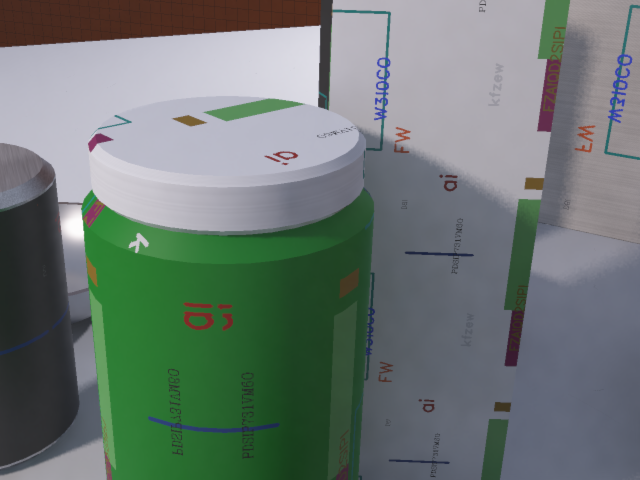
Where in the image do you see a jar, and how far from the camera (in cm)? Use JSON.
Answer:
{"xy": [229, 289], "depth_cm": 20.4}

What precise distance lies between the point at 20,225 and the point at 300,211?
0.13 meters

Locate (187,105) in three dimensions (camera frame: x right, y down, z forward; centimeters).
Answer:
(-3.8, -3.9, 24.9)

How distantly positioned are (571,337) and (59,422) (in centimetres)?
24.6

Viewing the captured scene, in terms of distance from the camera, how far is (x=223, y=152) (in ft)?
0.70

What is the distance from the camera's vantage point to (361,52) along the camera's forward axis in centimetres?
25.6

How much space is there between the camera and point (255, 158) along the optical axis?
209 millimetres

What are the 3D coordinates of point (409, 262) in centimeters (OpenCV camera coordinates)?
(3.0, 0.7, 28.4)

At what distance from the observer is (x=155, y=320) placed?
211mm

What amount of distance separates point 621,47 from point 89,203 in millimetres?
372

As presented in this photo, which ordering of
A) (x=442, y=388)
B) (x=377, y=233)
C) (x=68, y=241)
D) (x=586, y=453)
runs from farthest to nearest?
(x=68, y=241)
(x=586, y=453)
(x=442, y=388)
(x=377, y=233)

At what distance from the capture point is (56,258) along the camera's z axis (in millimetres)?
317

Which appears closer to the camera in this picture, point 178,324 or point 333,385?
point 178,324

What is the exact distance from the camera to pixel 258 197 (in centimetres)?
19.9

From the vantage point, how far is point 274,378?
0.22 metres

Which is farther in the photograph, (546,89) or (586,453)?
(586,453)

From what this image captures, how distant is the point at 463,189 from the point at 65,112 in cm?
55.9

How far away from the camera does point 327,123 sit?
23.7 centimetres
